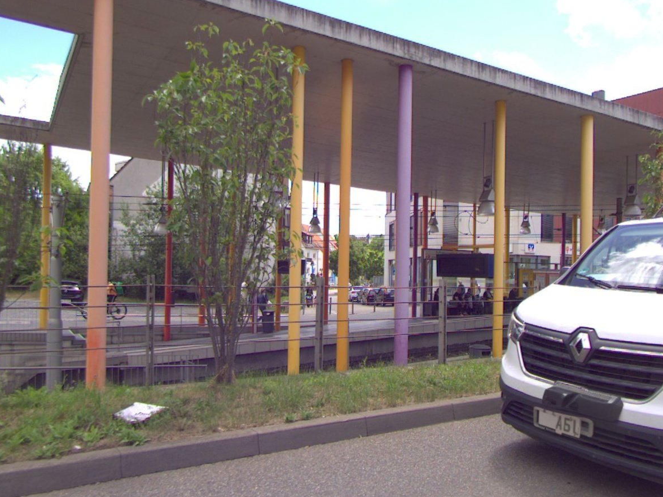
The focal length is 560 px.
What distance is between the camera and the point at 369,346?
23545 mm

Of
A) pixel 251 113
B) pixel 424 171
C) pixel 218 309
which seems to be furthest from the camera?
pixel 424 171

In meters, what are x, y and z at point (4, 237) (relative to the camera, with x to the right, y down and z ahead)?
(-2.52, -0.08, 4.17)

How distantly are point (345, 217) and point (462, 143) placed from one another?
27.9 feet

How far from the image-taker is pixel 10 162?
415 cm

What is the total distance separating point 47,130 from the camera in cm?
1782

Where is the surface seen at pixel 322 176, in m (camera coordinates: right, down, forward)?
(-0.45, -3.10, 25.15)

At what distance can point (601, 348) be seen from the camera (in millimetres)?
4101

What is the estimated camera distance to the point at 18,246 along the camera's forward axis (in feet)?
15.4

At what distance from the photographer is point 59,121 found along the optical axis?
16.6 meters

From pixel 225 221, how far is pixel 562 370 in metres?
3.35

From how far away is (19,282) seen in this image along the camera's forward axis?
4.49m

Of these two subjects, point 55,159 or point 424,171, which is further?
point 55,159

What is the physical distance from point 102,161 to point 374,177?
17555mm

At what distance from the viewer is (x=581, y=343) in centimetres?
444

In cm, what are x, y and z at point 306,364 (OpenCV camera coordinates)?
(-97, 411, 2031)

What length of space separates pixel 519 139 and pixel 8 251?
15.7 meters

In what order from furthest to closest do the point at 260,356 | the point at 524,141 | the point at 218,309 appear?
the point at 260,356 > the point at 524,141 > the point at 218,309

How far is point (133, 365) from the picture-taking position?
60.8 ft

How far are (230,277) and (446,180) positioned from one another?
20.9m

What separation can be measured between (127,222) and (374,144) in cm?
2473

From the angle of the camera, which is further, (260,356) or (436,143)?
(260,356)

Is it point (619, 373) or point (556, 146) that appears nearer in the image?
point (619, 373)
